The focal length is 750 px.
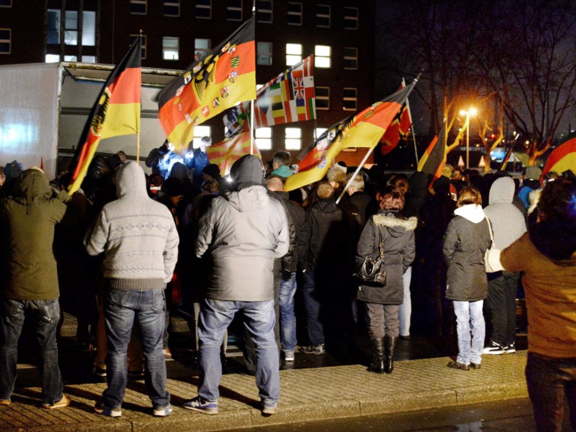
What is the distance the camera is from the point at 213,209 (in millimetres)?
6235

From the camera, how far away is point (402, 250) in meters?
7.99

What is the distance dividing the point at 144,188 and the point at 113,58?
139 feet

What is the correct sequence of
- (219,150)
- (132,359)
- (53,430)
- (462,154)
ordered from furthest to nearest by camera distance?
(462,154) > (219,150) > (132,359) > (53,430)

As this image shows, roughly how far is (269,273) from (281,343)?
2.72m

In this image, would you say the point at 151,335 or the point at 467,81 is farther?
the point at 467,81

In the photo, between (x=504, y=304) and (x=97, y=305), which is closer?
(x=97, y=305)

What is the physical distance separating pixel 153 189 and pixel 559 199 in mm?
5075

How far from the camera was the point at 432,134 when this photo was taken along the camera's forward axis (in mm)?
44273

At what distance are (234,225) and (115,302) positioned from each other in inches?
44.4

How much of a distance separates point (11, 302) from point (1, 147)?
7.98 metres

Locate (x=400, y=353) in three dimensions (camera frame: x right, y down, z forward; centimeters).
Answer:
(135, 164, 898)

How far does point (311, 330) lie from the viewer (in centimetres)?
881

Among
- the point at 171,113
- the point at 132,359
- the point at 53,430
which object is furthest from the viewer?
the point at 171,113

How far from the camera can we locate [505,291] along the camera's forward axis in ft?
29.5

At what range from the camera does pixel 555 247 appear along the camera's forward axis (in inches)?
172

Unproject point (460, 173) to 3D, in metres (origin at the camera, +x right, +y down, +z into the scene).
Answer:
(3.05, -0.74, 13.33)

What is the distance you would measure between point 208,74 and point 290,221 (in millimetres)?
2222

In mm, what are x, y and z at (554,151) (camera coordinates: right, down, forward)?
(4606, -1120, 13034)

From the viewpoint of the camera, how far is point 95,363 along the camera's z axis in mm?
7615

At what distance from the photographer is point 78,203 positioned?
26.0 ft

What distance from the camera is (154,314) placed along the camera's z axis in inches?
238
